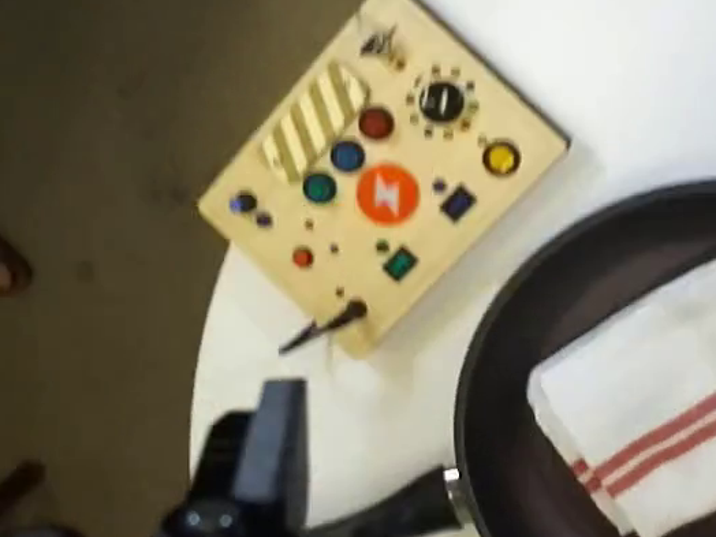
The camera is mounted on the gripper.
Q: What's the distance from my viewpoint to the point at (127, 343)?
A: 186.3 cm
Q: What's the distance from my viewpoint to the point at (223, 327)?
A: 71.7 cm
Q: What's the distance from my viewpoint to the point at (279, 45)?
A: 166.3 cm
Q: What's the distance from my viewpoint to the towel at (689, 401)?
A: 59.2 cm
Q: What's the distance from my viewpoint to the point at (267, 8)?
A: 165.7 cm
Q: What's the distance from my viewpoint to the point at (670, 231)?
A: 60.0 cm
